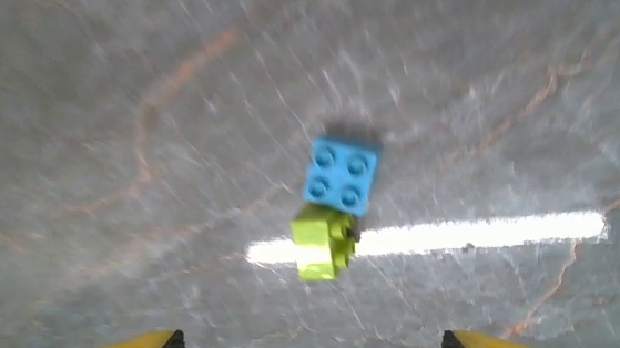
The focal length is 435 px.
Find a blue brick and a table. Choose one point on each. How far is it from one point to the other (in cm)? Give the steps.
Blue brick: pixel (342, 175), depth ≈ 21.0 cm
Table: pixel (119, 58), depth ≈ 25.1 cm
Gap in the image plane ≈ 14.5 cm
Depth gap = 25.1 − 21.0 = 4.1 cm
Straight-line distance = √(gap in the image plane² + depth gap²) = √(14.5² + 4.1²) = 15.1 cm
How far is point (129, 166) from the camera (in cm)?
27.1
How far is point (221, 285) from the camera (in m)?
0.274
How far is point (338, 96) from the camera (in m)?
0.219
